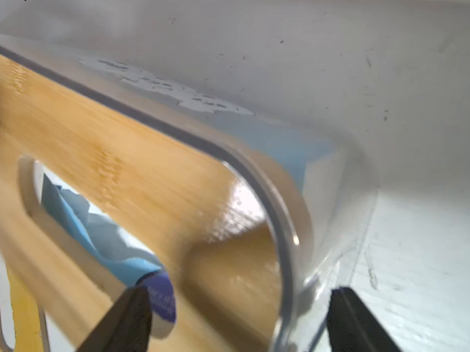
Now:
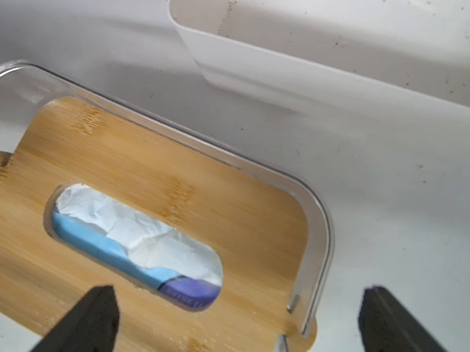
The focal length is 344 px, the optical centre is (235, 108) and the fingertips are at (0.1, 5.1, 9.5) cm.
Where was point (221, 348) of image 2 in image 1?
out of view
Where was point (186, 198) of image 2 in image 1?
[115, 176]
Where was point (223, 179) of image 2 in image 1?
[146, 144]
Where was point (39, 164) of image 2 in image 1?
[0, 133]
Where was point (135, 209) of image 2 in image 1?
[76, 190]
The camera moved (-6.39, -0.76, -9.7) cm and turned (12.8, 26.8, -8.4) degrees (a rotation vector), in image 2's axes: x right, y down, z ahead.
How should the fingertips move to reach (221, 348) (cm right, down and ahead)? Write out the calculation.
In image 1: out of view, so can't triangulate
Estimated depth ≈ 16.4 cm
Right of the camera ≈ -0.7 cm
Down from the camera ≈ 10.7 cm
Offset = (right, down, depth) − fingertips = (-0.7, 10.7, 16.4) − (0.1, 5.1, 9.5) = (-0.8, 5.6, 6.9) cm
Is that point where the fingertips would close? no
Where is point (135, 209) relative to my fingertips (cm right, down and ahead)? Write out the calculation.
In image 1: (76, 190)
Lens distortion: small
Without the rotation = (76, 190) rotated by (-12.8, -26.8, 8.4) degrees = (-266, 289)
Disparity in x = -266 − 135 = -401 px
Pixels from centre = -266 − 235 = -501 px
Depth = (focal length × move right − pixels from centre × move ahead) / disparity = (344 × (-6.39) − (-501) × (-9.7)) / (-401) = (-2198.16 − 4859.7) / (-401) = -7057.86 / (-401) = 17.6 cm
Right of the camera ≈ -5.1 cm
Down from the camera ≈ 4.9 cm
Offset = (right, down, depth) − fingertips = (-5.1, 4.9, 17.6) − (0.1, 5.1, 9.5) = (-5.2, -0.2, 8.1) cm
Is that point where the fingertips would close? no
